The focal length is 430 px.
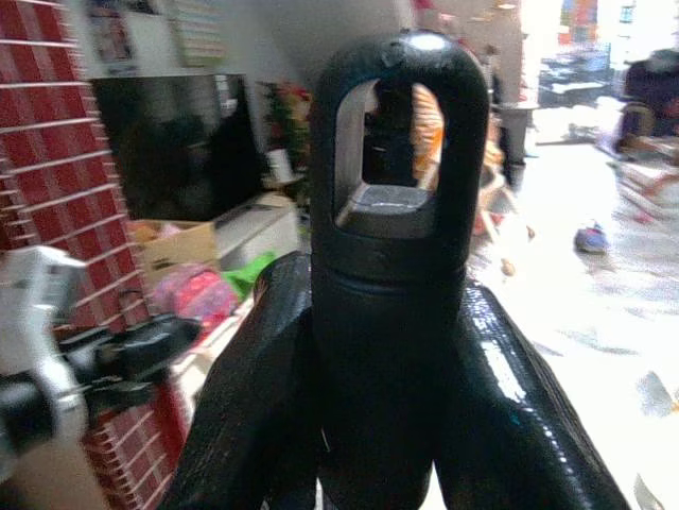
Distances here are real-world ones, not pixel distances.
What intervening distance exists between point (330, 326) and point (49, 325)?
26.5 cm

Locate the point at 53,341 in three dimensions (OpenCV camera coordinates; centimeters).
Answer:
(-17.4, 5.4, 26.4)

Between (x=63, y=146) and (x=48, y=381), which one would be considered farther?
(x=63, y=146)

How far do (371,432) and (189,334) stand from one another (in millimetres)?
299

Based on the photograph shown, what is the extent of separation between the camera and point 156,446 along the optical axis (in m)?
0.801

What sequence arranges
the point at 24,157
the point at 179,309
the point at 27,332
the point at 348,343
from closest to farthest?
the point at 348,343, the point at 27,332, the point at 24,157, the point at 179,309

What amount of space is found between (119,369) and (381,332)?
0.909 ft

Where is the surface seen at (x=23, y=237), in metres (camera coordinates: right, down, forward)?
(-0.415, -0.020, 0.571)

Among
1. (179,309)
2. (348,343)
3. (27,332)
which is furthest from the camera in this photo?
(179,309)

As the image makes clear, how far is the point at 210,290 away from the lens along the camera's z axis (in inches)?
41.81

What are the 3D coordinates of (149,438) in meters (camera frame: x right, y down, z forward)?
(-0.342, 0.336, 0.782)

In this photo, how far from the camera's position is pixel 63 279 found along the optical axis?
0.270 metres

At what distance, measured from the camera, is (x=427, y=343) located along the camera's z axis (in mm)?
61

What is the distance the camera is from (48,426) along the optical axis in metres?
0.246

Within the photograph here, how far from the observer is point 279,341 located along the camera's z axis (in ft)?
0.211

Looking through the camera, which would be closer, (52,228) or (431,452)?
(431,452)

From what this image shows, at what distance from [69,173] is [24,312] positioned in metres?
0.466

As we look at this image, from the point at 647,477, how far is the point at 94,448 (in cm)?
107.2

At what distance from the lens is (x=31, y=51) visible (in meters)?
0.588

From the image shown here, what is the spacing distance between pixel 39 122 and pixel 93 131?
8.6 centimetres

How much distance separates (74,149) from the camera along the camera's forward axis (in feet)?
2.102

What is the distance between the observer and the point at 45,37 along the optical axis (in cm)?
61.1

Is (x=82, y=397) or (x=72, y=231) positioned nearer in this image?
(x=82, y=397)
